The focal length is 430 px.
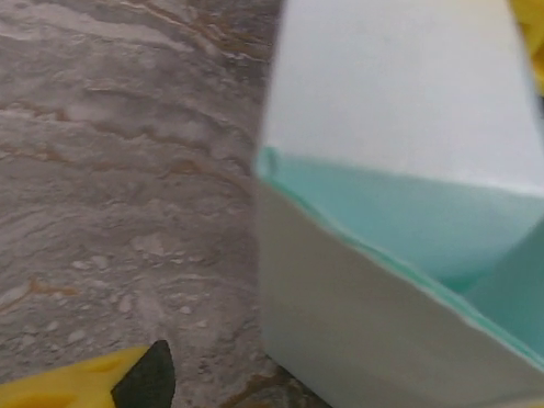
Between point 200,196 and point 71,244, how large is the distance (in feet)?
0.15

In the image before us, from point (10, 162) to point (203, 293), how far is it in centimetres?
8.2

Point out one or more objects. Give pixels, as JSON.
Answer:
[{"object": "box", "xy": [391, 307]}]

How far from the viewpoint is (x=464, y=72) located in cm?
6.0

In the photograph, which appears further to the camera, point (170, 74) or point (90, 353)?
point (170, 74)

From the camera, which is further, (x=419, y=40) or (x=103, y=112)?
(x=103, y=112)

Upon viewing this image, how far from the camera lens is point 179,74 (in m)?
0.19

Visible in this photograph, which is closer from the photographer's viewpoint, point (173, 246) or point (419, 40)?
point (419, 40)

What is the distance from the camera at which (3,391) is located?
0.240ft

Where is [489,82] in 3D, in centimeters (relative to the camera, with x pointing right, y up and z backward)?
(3.1, 1.8, -6.0)

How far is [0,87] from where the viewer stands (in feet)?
0.56

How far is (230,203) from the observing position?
0.16 metres

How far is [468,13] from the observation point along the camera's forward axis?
0.07 meters

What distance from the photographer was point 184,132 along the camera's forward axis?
17.5 cm

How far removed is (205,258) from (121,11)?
0.426 feet

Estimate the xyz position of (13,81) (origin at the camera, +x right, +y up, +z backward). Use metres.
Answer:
(-0.100, 0.047, -0.174)

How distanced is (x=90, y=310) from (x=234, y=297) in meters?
0.04

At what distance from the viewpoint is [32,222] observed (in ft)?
0.48
